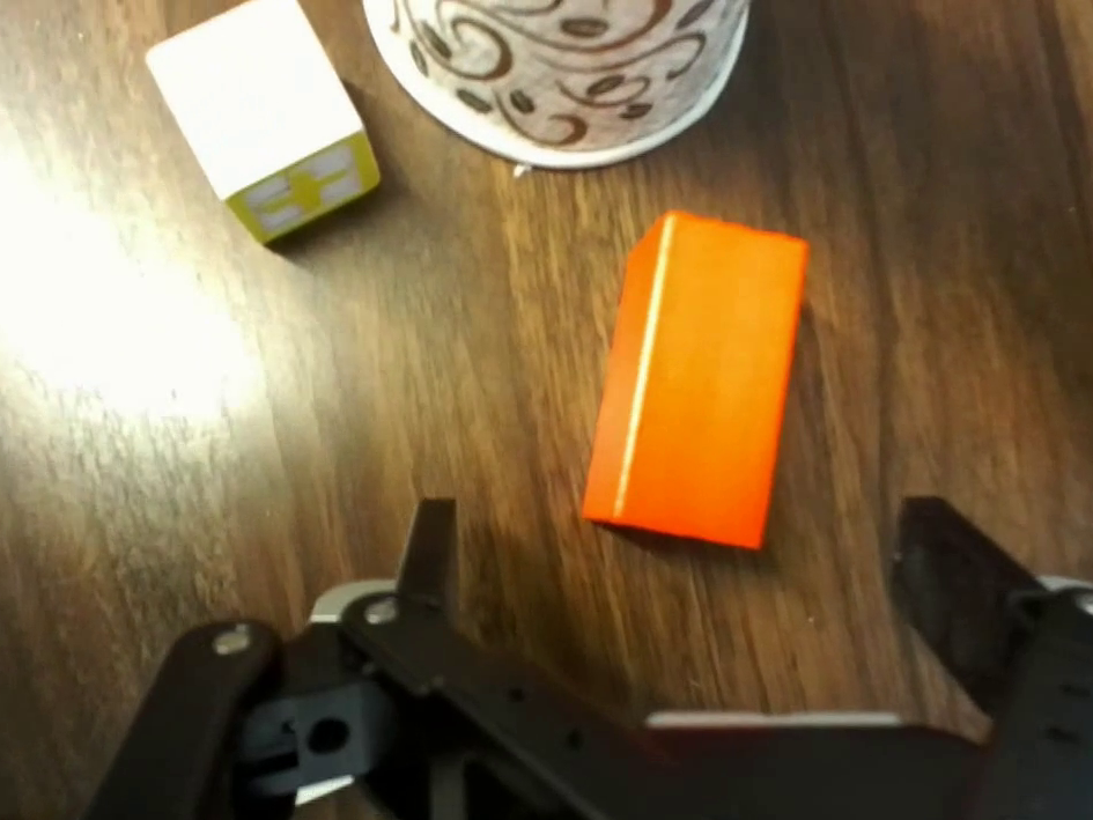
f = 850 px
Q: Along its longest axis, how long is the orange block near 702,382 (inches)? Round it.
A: My estimate is 2 inches.
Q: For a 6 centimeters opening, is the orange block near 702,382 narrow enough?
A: Yes.
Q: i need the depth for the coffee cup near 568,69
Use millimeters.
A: The coffee cup near 568,69 sits about 151 millimeters away.
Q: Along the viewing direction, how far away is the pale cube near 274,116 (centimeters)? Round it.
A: About 15 centimeters.
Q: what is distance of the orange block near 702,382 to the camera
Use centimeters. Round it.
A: Its depth is about 15 centimeters.
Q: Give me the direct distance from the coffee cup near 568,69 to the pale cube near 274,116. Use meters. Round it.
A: That's roughly 0.05 meters.
